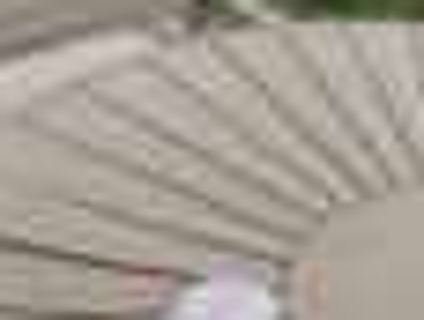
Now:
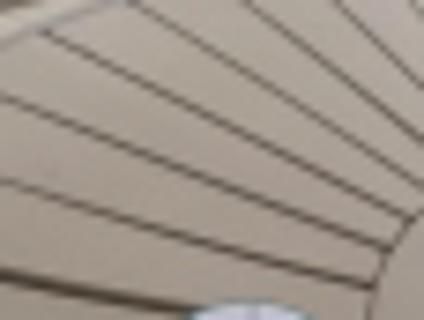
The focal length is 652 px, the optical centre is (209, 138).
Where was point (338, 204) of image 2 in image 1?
[274, 212]
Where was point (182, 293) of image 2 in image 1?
[166, 267]
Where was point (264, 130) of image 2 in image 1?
[231, 161]
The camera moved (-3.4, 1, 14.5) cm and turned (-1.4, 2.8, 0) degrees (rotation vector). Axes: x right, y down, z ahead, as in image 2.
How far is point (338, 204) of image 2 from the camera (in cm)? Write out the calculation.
Same point in image 1: (274, 212)
Lens distortion: small
Without the rotation = (274, 212) rotated by (1.4, -2.8, 0) degrees = (242, 196)
Disparity in x = 242 − 338 = -96 px
Pixels from centre = 242 − 209 = 33 px
Depth = (focal length × move right − pixels from centre × move ahead) / disparity = (652 × (-3.4) − 33 × 14.5) / (-96) = (-2216.8 − 478.5) / (-96) = -2695.3 / (-96) = 28.1 cm
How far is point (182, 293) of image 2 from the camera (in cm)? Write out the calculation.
Same point in image 1: (166, 267)
Lens distortion: small
Without the rotation = (166, 267) rotated by (1.4, -2.8, 0) degrees = (134, 251)
Disparity in x = 134 − 182 = -48 px
Pixels from centre = 134 − 209 = -75 px
Depth = (focal length × move right − pixels from centre × move ahead) / disparity = (652 × (-3.4) − (-75) × 14.5) / (-48) = (-2216.8 − (-1087.5)) / (-48) = -1129.3 / (-48) = 23.5 cm
